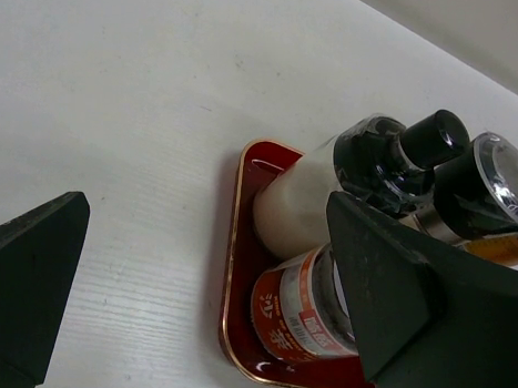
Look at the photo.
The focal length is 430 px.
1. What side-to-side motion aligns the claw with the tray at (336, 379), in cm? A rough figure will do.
right: 8 cm
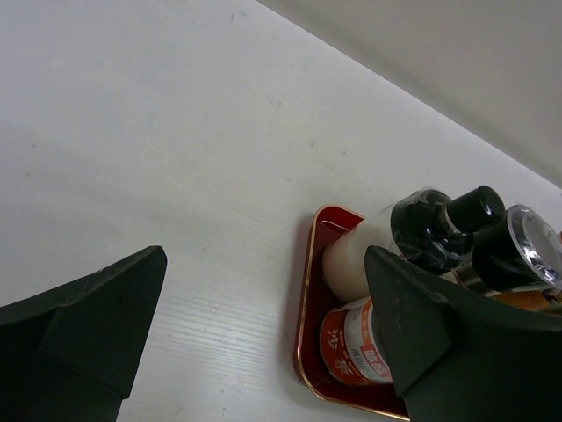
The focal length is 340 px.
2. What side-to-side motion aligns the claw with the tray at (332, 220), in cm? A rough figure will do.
right: 6 cm
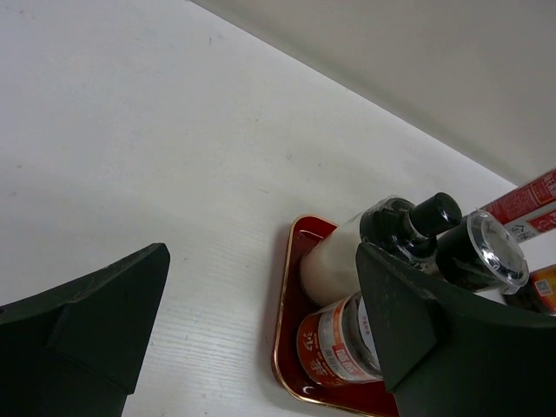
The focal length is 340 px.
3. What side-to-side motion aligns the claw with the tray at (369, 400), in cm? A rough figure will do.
right: 9 cm
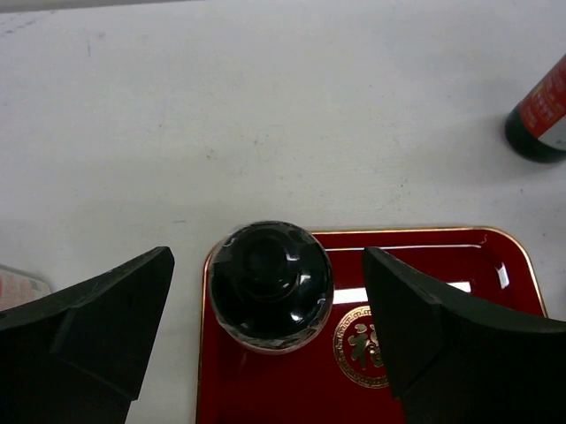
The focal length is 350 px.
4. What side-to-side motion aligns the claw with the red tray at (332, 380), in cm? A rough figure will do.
right: 4 cm
